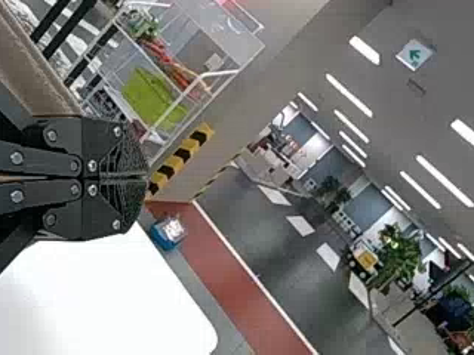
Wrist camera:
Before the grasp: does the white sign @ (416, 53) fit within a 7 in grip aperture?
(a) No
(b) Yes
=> (a) No
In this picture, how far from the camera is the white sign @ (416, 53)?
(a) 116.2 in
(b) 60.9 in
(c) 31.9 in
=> (a) 116.2 in
